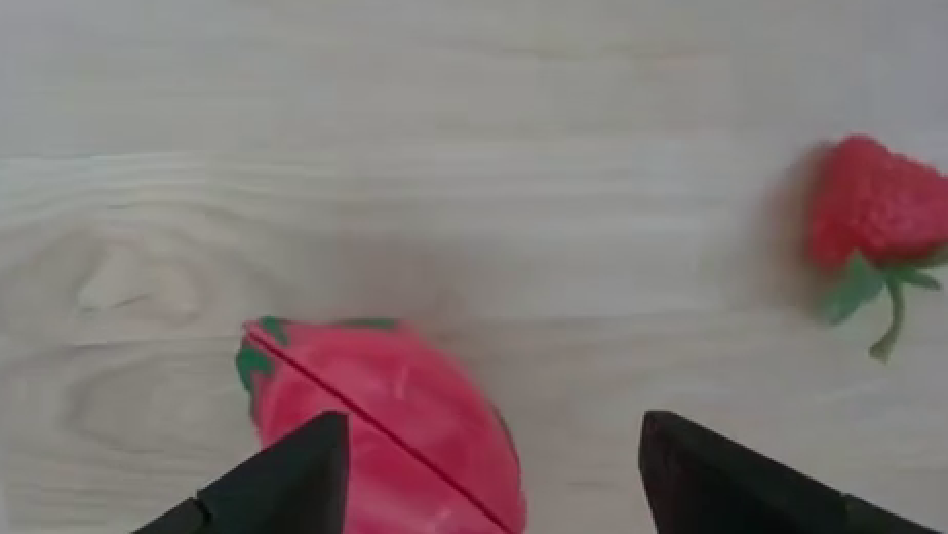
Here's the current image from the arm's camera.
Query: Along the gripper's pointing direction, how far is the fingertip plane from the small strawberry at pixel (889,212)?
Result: Approx. 0.060 metres.
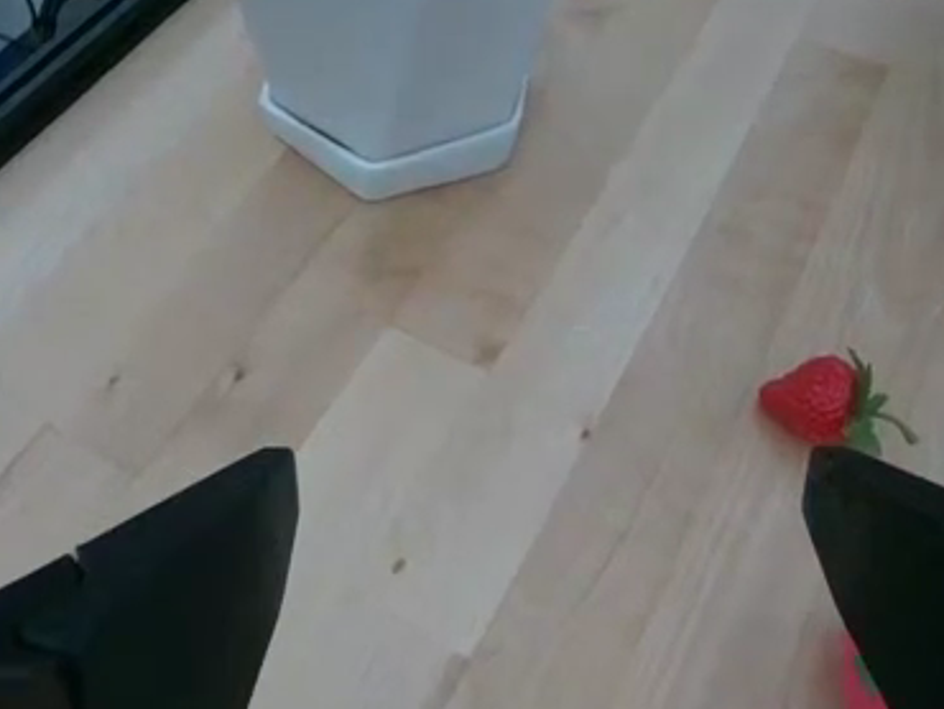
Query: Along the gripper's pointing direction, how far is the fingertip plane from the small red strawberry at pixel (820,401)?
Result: Approx. 0.179 metres.
